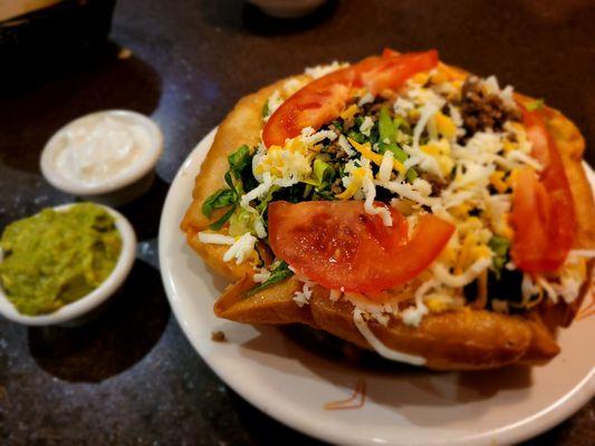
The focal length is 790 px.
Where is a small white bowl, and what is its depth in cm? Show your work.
Pixel: (118, 183)
Endpoints: (42, 173), (160, 155)
Size in the image = sqrt((160 - 42)^2 + (173 - 155)^2) = 119 px
True size: about 6.2 cm
Distance = focal length * true size / size in the image = 790 * 6.2 / 119 = 41.2 cm
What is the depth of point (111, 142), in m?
0.426
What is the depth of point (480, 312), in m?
0.295
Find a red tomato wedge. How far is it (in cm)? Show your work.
Pixel: (353, 245)
Endpoints: (270, 234), (438, 254)
Size in the image = sqrt((438 - 270)^2 + (254 - 234)^2) = 169 px
True size: about 6.3 cm
Distance = focal length * true size / size in the image = 790 * 6.3 / 169 = 29.4 cm
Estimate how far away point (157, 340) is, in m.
0.377
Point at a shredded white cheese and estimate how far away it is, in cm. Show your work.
Pixel: (382, 346)
Endpoints: (353, 319), (422, 365)
Size in the image = sqrt((422 - 353)^2 + (365 - 319)^2) = 83 px
True size: about 3.0 cm
Distance = focal length * true size / size in the image = 790 * 3.0 / 83 = 28.6 cm
